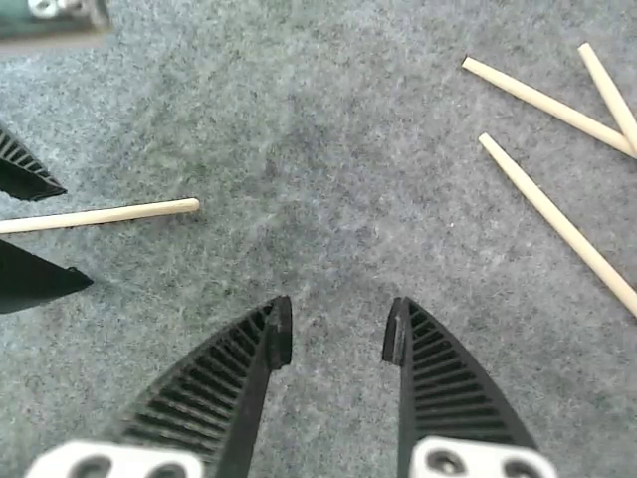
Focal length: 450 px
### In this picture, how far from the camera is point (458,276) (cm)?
18.0 cm

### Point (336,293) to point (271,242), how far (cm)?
3.6 cm

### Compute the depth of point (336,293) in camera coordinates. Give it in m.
0.184 m

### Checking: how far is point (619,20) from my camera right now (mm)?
195 mm

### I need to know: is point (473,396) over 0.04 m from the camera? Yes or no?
yes

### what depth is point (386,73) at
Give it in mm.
202 mm

